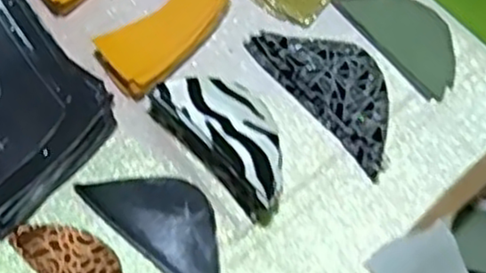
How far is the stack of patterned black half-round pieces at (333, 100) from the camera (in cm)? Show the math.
Endpoints: (251, 36), (381, 170)
True size ≈ 15.5 cm
Size in pixels = sqrt((381 - 251)^2 + (170 - 36)^2) = 187 px
Focal length ≈ 710 px
Distance = focal length * true size / size in pixels = 710 * 15.5 / 187 = 58.9 cm
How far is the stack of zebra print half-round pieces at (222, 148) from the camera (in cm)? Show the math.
Endpoints: (155, 87), (276, 210)
True size ≈ 13.0 cm
Size in pixels = sqrt((276 - 155)^2 + (210 - 87)^2) = 173 px
Distance = focal length * true size / size in pixels = 710 * 13.0 / 173 = 53.4 cm
